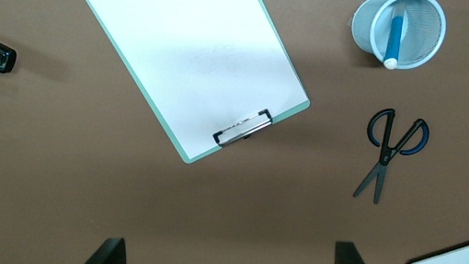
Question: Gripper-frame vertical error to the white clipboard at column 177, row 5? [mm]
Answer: 181 millimetres up

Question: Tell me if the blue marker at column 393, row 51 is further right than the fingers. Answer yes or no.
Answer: yes

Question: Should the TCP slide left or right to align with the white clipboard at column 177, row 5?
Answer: left

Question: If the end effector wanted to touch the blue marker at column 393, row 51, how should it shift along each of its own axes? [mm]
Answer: 175 millimetres right, then 110 millimetres up, then 271 millimetres forward

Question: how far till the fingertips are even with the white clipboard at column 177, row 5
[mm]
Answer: 362 millimetres

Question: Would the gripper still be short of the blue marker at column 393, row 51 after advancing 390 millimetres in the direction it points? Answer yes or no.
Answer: no

